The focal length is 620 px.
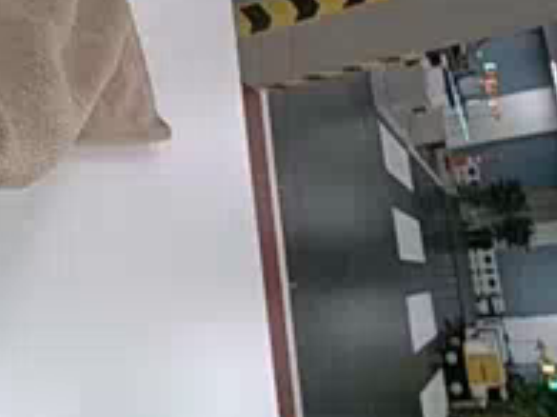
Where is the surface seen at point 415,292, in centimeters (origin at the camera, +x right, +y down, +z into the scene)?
(151.3, 94.0, 740.8)

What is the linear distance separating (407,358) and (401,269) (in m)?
1.005

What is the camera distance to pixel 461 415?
8.246 meters

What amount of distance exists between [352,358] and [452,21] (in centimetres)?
247.0

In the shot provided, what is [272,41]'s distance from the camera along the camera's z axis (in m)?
2.597

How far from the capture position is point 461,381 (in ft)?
28.268

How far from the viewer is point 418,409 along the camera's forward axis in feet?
21.002

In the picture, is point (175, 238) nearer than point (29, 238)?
No

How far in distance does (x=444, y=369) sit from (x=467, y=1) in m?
6.916

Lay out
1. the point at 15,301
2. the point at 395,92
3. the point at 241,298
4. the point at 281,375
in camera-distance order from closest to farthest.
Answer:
the point at 15,301 → the point at 241,298 → the point at 281,375 → the point at 395,92

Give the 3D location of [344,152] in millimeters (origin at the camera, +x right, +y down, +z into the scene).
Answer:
(500, -449, 5025)

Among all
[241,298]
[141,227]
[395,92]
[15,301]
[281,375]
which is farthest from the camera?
[395,92]

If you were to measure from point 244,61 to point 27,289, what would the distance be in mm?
2524

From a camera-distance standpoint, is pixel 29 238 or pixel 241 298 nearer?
pixel 29 238

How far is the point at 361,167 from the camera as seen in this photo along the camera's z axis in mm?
5603

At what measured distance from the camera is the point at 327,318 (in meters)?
3.871

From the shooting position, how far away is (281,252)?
3237 mm

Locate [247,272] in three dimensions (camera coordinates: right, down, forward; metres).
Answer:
(-0.034, 0.064, 0.634)

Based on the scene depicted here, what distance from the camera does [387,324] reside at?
556.5 centimetres

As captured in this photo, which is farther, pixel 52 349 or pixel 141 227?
pixel 141 227

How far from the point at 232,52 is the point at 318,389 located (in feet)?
9.964

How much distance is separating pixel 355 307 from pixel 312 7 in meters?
2.749

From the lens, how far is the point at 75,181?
1.317 feet
